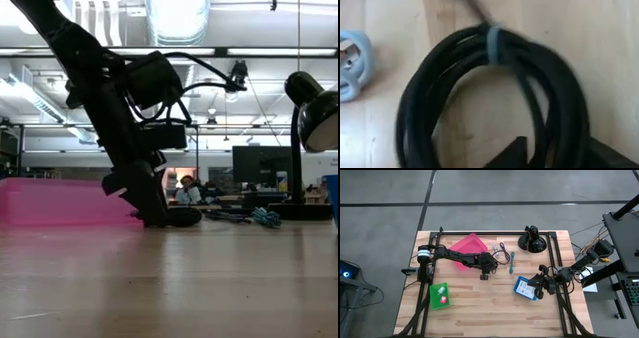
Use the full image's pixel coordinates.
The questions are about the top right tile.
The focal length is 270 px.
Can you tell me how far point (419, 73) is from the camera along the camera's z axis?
11.5cm

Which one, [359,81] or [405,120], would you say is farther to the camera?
[359,81]

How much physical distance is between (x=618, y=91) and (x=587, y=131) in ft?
0.075

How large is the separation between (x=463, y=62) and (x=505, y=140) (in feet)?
0.125

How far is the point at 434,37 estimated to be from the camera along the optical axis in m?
0.137

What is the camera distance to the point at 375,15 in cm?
15.3

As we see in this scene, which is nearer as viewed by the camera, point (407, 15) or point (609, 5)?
point (609, 5)

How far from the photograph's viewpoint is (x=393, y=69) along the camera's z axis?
0.143 metres

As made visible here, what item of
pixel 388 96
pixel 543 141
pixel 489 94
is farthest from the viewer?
pixel 388 96

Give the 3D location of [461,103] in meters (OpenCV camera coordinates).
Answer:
(-0.012, 0.009, 0.125)

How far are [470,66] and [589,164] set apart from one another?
62mm

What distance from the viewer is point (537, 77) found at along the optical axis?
104 mm

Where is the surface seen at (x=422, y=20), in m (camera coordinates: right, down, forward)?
(-0.032, -0.031, 0.141)

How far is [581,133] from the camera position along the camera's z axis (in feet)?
0.300

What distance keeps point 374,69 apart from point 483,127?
0.221 ft

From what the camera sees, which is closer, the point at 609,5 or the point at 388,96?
the point at 609,5

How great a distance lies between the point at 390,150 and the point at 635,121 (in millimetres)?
113

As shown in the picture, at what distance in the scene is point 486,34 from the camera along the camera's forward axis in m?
0.112

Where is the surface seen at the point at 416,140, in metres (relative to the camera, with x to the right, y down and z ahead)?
(-0.029, 0.023, 0.111)

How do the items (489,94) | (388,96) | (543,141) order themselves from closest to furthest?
1. (543,141)
2. (489,94)
3. (388,96)

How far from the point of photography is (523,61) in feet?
0.345

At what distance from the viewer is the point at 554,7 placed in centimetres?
11.6
